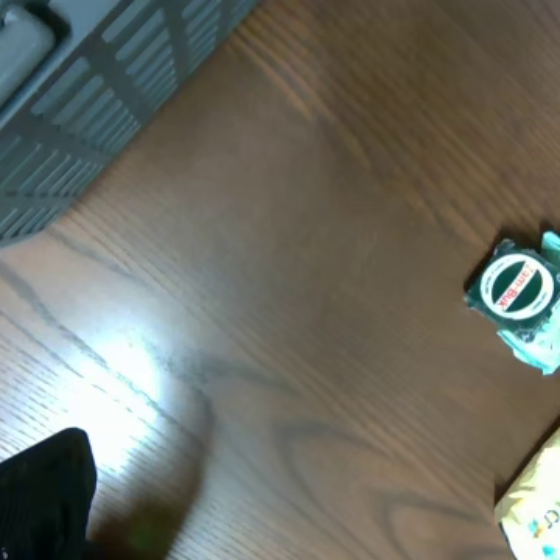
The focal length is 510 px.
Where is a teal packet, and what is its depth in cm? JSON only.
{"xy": [545, 287], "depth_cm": 40.7}
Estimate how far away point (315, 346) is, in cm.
41.8
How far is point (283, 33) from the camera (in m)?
0.390
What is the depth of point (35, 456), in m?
0.080
